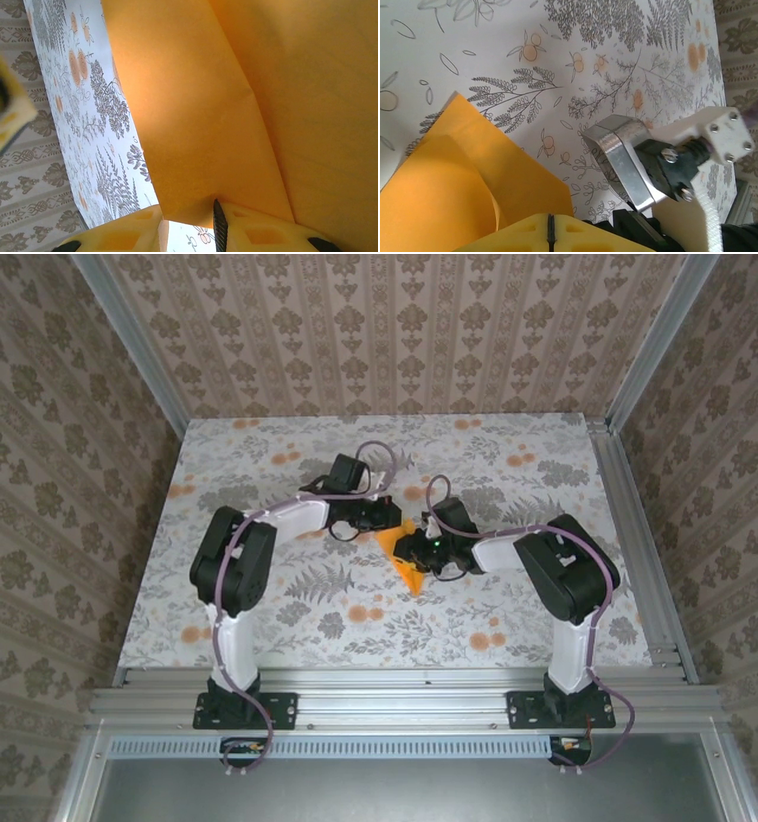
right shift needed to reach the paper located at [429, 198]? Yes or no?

no

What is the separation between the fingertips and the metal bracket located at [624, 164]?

44 mm

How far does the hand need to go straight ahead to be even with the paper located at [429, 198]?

29 mm

